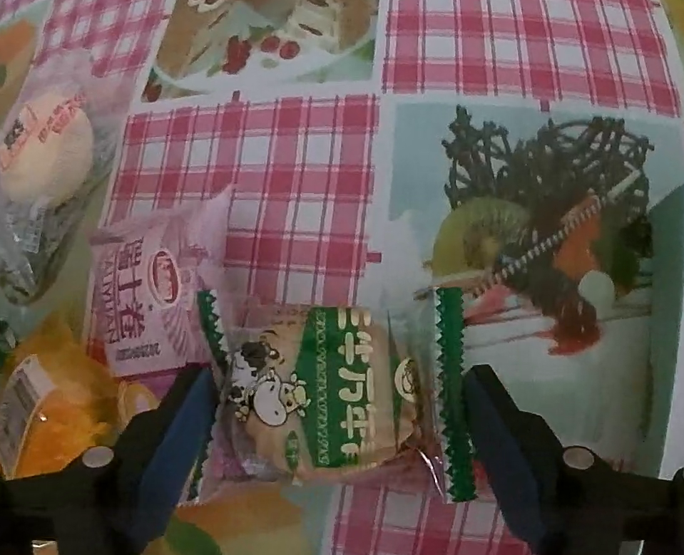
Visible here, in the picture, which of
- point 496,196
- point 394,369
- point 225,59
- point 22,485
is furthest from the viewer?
point 225,59

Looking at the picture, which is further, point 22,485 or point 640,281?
point 640,281

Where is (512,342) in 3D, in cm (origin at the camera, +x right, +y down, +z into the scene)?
(5.4, 2.1, 13.2)

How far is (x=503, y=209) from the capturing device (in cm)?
13.9

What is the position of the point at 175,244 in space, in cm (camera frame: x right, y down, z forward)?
(-5.2, -1.0, 13.1)

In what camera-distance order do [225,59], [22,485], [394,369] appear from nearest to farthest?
1. [22,485]
2. [394,369]
3. [225,59]

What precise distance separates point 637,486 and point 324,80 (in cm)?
16.6

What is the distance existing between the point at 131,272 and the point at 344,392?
0.253 ft

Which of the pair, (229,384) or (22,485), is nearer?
(22,485)

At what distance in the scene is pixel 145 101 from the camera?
183 mm

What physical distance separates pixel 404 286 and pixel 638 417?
94 mm

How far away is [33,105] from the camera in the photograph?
154mm

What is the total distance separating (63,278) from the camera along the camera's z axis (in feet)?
0.597

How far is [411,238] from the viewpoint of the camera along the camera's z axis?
145 mm

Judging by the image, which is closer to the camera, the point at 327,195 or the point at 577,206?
the point at 577,206

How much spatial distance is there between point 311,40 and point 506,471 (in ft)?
0.557

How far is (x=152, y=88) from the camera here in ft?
0.601

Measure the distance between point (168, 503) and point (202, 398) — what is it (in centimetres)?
3.1

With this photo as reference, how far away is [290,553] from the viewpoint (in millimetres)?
138

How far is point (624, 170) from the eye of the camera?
5.08 inches

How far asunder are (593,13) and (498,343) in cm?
14.1

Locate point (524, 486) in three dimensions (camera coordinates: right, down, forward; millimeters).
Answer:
(35, 41, 73)

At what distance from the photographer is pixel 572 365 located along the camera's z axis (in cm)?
12.6
